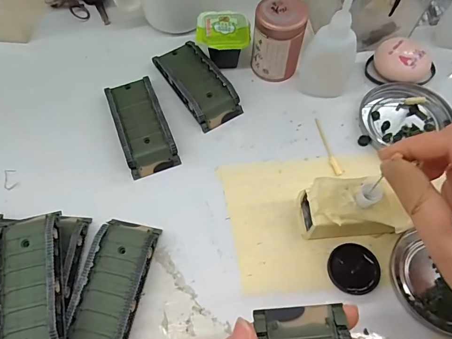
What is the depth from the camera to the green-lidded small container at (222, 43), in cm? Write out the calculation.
Opposite edges: (222, 10), (222, 69)
True size parallel to the image plane ≈ 5.6 cm
Size in pixels = 69 - 10 = 59 px
Focal length ≈ 370 px
Depth = focal length · true size / size in pixels = 370 · 5.6 / 59 = 35.1 cm
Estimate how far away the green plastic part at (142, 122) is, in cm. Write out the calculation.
Opposite edges: (127, 83), (157, 172)
True size parallel to the image plane ≈ 8.4 cm
Size in pixels = √((157 - 127)² + (172 - 83)²) = 94 px
Depth = focal length · true size / size in pixels = 370 · 8.4 / 94 = 33.1 cm
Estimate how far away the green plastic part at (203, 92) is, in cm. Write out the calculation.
Opposite edges: (174, 48), (228, 121)
True size parallel to the image plane ≈ 8.5 cm
Size in pixels = √((228 - 174)² + (121 - 48)²) = 91 px
Depth = focal length · true size / size in pixels = 370 · 8.5 / 91 = 34.6 cm
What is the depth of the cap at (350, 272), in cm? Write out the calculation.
Opposite edges: (327, 269), (380, 269)
True size parallel to the image plane ≈ 3.9 cm
Size in pixels = 380 - 327 = 53 px
Depth = focal length · true size / size in pixels = 370 · 3.9 / 53 = 27.2 cm
